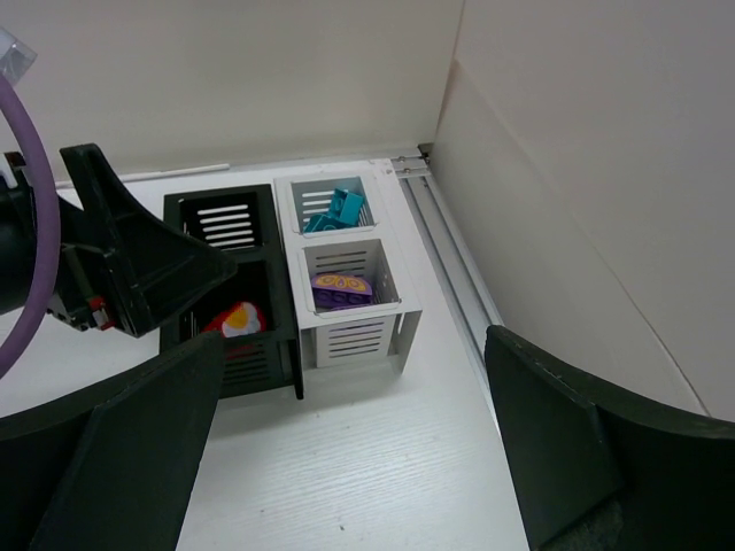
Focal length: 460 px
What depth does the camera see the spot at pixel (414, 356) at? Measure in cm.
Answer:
50.9cm.
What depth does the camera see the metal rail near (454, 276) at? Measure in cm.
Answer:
60.7cm.
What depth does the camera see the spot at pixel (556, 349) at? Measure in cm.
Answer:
49.9cm.
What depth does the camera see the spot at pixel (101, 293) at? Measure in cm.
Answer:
24.7cm.
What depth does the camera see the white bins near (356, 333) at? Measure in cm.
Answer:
42.0cm.
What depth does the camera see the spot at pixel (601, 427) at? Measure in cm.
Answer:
7.5cm.
